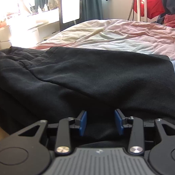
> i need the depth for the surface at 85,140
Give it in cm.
About 13.2cm.
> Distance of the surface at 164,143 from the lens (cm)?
About 5.4cm.
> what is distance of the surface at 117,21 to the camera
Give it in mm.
About 541mm.
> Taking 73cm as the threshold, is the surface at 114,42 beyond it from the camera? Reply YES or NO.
NO.
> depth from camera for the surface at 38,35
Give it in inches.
About 49.6in.
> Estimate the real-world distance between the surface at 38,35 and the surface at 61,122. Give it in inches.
About 56.1in.
